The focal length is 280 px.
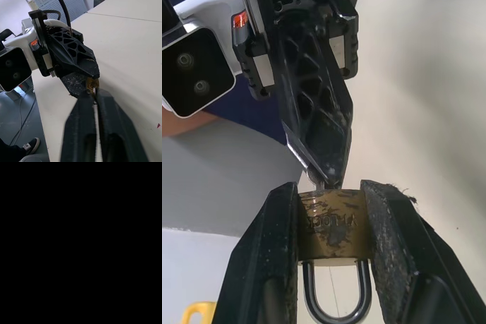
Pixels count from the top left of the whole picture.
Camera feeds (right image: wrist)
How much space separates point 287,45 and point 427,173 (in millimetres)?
177

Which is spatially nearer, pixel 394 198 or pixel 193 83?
pixel 394 198

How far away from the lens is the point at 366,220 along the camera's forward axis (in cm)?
9.1

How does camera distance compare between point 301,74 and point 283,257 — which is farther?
point 301,74

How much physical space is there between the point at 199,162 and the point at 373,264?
0.68 meters

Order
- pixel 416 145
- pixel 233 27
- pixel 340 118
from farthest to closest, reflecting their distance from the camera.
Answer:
pixel 416 145 > pixel 233 27 > pixel 340 118

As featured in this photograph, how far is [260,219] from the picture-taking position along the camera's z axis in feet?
0.26

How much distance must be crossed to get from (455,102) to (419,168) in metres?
0.06

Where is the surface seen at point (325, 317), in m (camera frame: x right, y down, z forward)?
(0.001, 0.051, 0.089)

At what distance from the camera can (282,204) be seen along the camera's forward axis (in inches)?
3.32

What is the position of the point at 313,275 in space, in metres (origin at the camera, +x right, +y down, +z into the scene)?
(-0.004, 0.038, 0.091)

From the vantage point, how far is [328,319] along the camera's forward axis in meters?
0.09

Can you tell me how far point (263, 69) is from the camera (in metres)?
0.14

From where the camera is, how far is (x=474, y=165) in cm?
19.8

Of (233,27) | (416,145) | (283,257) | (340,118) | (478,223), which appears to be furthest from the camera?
(416,145)

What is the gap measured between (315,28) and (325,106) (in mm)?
39

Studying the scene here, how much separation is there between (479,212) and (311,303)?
0.472 feet

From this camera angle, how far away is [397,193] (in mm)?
86

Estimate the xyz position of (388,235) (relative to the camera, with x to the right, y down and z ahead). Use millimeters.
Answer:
(17, 19, 74)

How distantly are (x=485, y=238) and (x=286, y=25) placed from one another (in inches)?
6.74

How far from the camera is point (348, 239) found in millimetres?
88

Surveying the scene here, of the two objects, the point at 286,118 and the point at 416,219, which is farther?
the point at 286,118

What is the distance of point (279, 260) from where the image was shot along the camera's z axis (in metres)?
0.06
